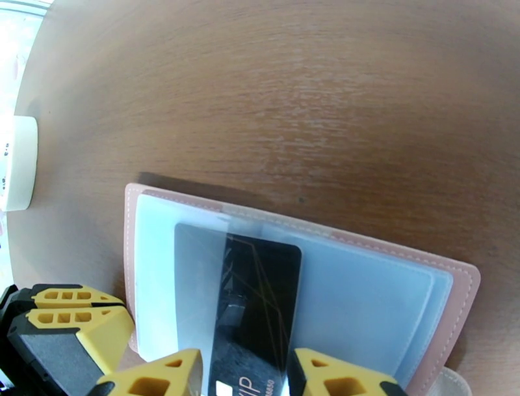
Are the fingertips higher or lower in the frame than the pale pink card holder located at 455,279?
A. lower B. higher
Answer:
A.
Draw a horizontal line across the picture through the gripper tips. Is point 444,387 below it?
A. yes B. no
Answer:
A.
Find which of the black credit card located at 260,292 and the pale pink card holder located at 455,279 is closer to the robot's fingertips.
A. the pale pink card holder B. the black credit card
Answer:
B.
